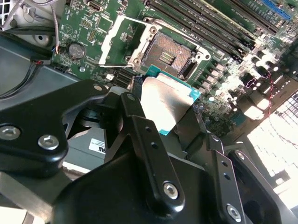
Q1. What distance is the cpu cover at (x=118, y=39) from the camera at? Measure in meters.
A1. 0.24 meters

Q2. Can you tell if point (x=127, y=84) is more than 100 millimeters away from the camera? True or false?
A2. true

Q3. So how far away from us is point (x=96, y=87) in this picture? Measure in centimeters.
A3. 10 centimeters

